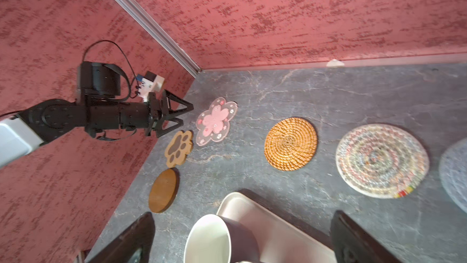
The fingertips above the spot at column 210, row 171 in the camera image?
No.
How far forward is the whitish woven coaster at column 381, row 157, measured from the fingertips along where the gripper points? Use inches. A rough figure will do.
6 in along the approach axis.
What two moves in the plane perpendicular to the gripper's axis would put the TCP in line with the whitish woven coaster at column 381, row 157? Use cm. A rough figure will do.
Go 21 cm right and 7 cm down.
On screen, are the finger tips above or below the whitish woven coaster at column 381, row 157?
The finger tips appear below the whitish woven coaster at column 381, row 157 in the image.
